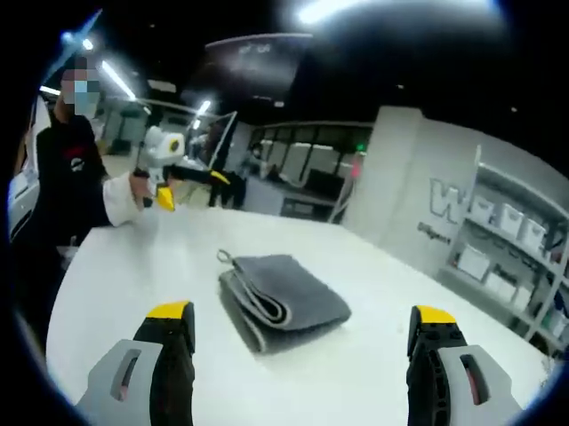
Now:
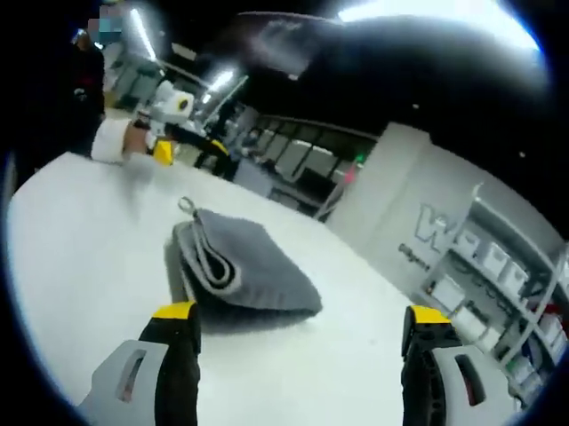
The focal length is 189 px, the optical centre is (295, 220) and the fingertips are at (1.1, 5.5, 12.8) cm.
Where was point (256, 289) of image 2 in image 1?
[302, 315]
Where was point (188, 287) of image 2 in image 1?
[252, 326]
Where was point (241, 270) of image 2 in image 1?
[289, 306]
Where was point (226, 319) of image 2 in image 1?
[282, 340]
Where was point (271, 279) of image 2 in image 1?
[311, 302]
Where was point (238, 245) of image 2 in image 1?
[277, 281]
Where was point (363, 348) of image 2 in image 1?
[391, 338]
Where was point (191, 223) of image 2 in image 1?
[233, 271]
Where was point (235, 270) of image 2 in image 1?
[284, 307]
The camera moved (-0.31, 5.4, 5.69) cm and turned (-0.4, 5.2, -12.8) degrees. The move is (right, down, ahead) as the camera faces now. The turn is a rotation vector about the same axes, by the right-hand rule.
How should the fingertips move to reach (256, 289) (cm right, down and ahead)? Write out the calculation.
In image 1: (302, 315)
Lens distortion: too large to triangulate
Depth by eye ≈ 15.3 cm
Right of the camera ≈ -3.4 cm
Down from the camera ≈ 6.0 cm
From the fingertips = (right, down, depth) - fingertips = (-3.4, 6.0, 15.3) - (1.1, 5.5, 12.8) = (-4.5, 0.5, 2.5) cm
Is that point where the fingertips would close? no
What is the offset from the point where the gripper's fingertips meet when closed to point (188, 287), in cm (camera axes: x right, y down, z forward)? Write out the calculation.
In image 1: (252, 326)
Lens distortion: too large to triangulate
Depth by eye ≈ 14.3 cm
Right of the camera ≈ -9.8 cm
Down from the camera ≈ 6.2 cm
From the fingertips = (right, down, depth) - fingertips = (-9.8, 6.2, 14.3) - (1.1, 5.5, 12.8) = (-10.9, 0.7, 1.5) cm
Is that point where the fingertips would close? no
